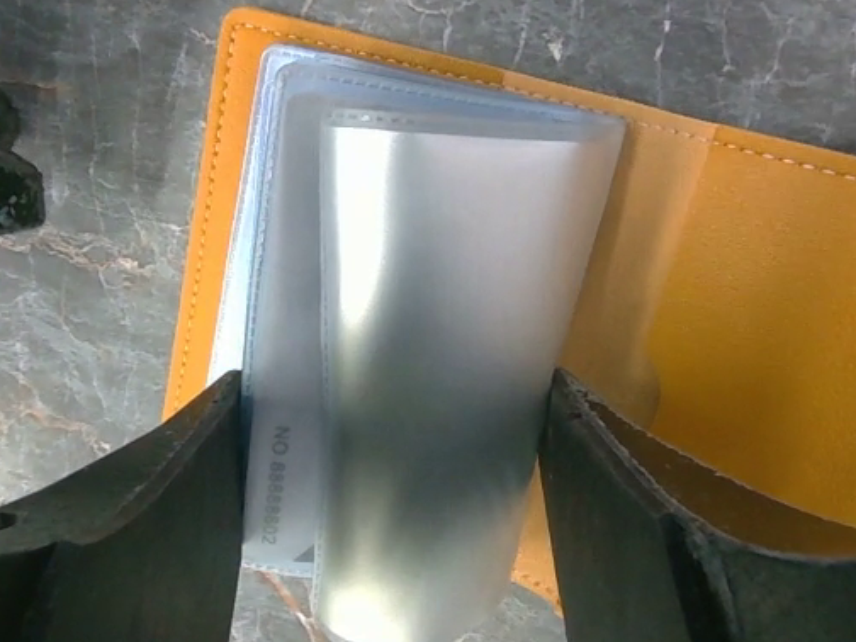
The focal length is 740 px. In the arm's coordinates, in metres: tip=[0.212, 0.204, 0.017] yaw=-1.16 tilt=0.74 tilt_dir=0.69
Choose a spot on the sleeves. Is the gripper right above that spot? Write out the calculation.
Sleeves: at (454, 333)
Going straight down, the gripper lands at: (397, 383)
Error right in the picture ≈ 0.016 m
Error up in the picture ≈ 0.017 m
Picture right, in the arm's axes = (cos(yaw), sin(yaw)) = (cos(-1.16), sin(-1.16)) = (0.399, -0.917)
Picture up, in the arm's axes = (-sin(yaw), cos(yaw)) = (0.917, 0.399)
Move = error right × picture right + error up × picture up = 0.016 × (0.399, -0.917) + 0.017 × (0.917, 0.399) = (0.022, -0.008) m
New position = tip + move = (0.212, 0.204) + (0.022, -0.008) = (0.234, 0.196) m
Distance to move = √(0.022² + (-0.008)²) = 0.023 m
Lined up (within 0.02 m)? 0.023 ≥ 0.02, so no
